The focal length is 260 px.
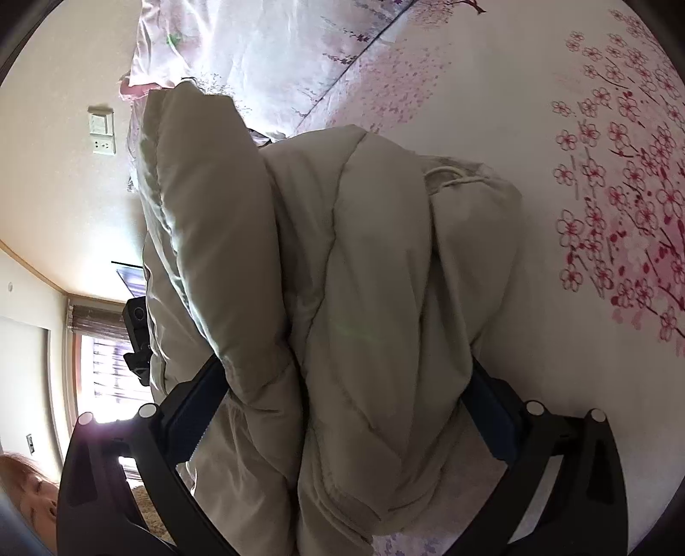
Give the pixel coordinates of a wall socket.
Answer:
[102,145]

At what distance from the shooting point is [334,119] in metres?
0.250

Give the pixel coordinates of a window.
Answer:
(107,367)

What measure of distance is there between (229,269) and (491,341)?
0.101m

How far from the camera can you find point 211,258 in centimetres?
6.9

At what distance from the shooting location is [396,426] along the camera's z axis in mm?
72

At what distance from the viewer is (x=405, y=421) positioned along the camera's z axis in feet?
0.238

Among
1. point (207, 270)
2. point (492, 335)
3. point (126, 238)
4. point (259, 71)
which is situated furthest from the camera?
point (126, 238)

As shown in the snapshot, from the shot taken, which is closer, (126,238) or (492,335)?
(492,335)

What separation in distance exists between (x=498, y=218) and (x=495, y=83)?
9.3cm

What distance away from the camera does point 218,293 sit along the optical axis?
72 millimetres

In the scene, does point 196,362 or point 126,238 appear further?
point 126,238

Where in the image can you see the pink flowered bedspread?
[600,170]

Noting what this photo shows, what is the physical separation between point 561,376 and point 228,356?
11.7cm

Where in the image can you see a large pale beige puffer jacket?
[342, 256]

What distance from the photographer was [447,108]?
0.125 meters

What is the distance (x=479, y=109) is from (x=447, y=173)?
2.62 inches

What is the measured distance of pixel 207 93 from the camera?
290mm

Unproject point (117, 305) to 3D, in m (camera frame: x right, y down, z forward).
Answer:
(-2.857, 0.314, 2.412)

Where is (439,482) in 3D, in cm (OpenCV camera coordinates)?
(4.5, 9.6, 9.1)

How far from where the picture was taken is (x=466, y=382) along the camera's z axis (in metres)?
0.081
